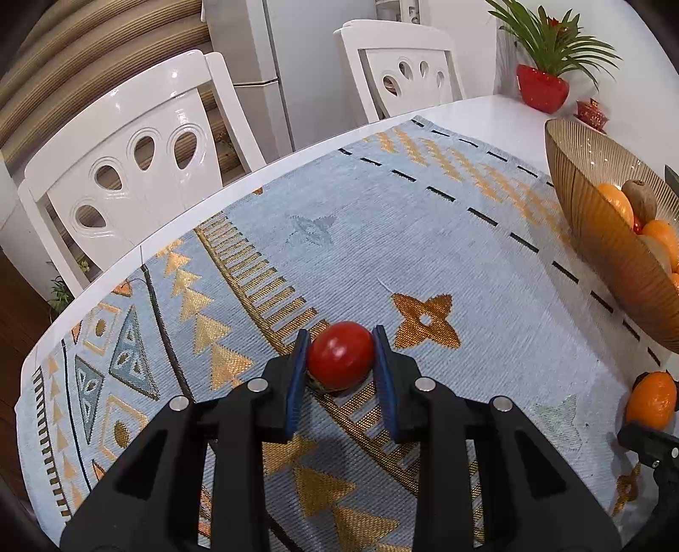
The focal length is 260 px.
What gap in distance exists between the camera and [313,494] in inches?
3.29

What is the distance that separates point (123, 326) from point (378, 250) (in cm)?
19.9

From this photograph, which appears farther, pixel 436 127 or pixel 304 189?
pixel 436 127

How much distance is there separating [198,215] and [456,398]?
0.802 feet

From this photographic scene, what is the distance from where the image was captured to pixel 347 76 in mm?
354

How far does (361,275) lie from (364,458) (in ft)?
0.331

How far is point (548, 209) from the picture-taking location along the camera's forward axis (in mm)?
180

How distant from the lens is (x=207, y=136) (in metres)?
0.304

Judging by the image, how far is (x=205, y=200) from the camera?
23.5cm

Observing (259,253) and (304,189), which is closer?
(259,253)

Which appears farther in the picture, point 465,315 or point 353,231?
point 353,231

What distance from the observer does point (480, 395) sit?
0.338ft

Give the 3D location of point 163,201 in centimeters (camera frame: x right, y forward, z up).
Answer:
(-24.6, 29.6, 10.0)

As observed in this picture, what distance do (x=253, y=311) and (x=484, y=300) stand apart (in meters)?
0.135

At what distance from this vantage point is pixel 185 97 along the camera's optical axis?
255 mm

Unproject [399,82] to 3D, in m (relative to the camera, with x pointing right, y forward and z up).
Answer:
(0.117, 0.403, 0.371)

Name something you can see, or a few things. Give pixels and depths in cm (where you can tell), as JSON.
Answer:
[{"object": "red tomato", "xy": [340, 356], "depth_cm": 10.2}, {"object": "patterned blue tablecloth", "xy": [382, 221], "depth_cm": 18.4}, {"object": "red pot", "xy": [542, 86]}]

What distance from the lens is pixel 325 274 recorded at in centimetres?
15.9
